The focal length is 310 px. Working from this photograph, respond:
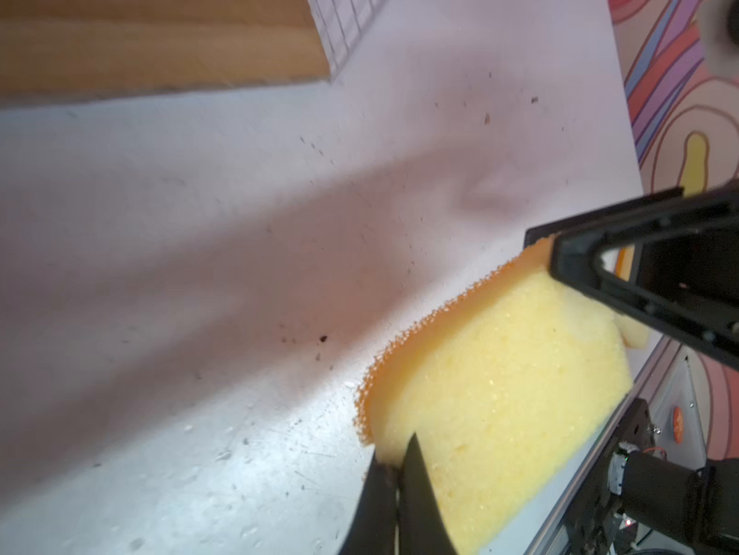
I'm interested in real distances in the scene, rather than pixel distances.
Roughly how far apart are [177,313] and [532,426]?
146mm

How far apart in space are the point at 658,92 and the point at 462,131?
40.8cm

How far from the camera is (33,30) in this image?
111mm

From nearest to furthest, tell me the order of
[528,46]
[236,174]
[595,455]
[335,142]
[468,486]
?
[468,486] < [236,174] < [335,142] < [528,46] < [595,455]

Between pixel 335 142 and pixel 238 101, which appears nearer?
pixel 238 101

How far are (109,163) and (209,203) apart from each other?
0.036 meters

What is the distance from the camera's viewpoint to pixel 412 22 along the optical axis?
8.27 inches

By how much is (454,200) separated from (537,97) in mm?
161

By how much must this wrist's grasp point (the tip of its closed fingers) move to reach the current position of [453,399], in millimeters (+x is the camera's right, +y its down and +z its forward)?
(19, -15, -2)

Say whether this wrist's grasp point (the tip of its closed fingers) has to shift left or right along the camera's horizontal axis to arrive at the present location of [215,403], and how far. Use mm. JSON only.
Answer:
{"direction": "left", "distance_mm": 74}

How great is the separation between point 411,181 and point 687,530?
0.346m

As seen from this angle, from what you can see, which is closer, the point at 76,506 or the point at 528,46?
the point at 76,506

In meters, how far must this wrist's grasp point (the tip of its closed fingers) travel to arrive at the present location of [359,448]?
0.093

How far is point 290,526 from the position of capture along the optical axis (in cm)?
15.8

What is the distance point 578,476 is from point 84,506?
367 mm

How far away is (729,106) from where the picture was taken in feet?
1.161

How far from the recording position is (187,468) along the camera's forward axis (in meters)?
0.139

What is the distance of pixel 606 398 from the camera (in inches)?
4.65

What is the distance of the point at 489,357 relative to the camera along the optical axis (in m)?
0.097

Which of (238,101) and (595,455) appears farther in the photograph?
(595,455)

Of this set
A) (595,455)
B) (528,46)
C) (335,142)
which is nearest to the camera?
(335,142)

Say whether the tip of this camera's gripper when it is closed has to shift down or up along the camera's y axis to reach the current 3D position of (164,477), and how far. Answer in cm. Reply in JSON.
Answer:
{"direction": "down", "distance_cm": 2.6}

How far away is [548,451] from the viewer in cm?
10.8

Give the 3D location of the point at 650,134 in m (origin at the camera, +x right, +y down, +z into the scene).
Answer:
(0.421, -0.201, 0.427)

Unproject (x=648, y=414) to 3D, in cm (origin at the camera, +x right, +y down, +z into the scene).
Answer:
(35.0, 16.0, 36.3)

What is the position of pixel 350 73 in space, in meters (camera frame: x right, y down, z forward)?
(-0.011, -0.114, 0.184)

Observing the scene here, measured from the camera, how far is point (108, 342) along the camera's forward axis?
0.419 ft
